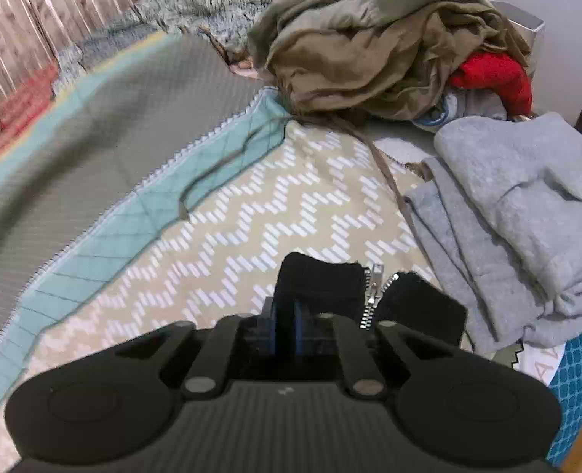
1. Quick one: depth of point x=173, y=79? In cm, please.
Looks like 33.9 centimetres.
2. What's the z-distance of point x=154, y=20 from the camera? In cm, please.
Roughly 48.2 centimetres.
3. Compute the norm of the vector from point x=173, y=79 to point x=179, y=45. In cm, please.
That's roughly 6.7 centimetres.
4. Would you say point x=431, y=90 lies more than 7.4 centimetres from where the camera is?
yes
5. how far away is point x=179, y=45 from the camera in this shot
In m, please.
About 0.337 metres.
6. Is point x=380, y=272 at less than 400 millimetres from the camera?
yes
